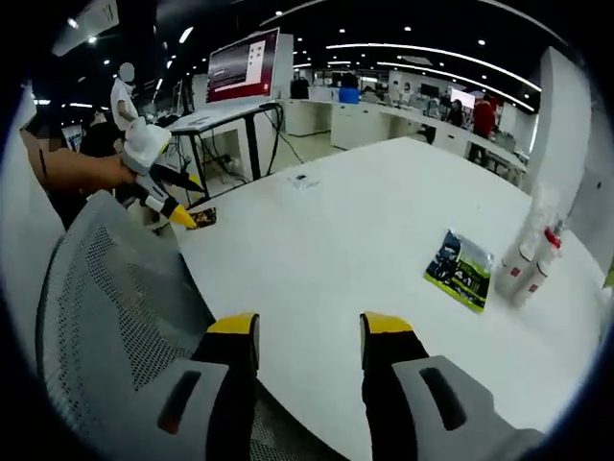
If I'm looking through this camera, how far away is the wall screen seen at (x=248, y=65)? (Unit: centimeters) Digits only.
44.9
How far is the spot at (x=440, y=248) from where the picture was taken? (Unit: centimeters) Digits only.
30.2
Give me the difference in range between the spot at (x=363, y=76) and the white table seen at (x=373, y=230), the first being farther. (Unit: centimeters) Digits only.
431.1
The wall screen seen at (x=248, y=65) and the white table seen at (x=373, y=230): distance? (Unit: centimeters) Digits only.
58.2
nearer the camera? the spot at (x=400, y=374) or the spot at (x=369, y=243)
spot at (x=400, y=374)
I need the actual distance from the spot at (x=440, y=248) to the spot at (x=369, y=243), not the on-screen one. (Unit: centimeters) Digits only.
13.4
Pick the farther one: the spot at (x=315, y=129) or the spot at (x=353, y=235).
spot at (x=315, y=129)
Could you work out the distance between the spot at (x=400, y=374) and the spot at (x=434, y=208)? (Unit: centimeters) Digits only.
44.6
